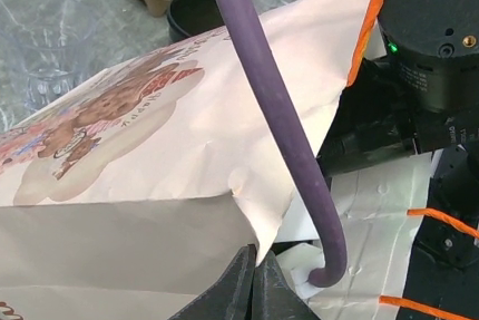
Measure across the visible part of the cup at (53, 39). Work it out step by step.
Actual size ~ 11.7 cm
Edges: (4, 58), (96, 23)
Size in the image = sqrt((96 - 4)**2 + (58 - 23)**2) = 98 px
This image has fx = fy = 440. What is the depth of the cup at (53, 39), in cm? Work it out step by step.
Depth = focal length * actual size / size in the image = 440 * 11.7 / 98 = 52.5 cm
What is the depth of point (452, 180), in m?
0.51
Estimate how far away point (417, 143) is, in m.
0.22
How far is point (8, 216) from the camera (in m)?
0.18
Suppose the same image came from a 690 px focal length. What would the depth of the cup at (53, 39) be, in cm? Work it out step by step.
Depth = focal length * actual size / size in the image = 690 * 11.7 / 98 = 82.4 cm
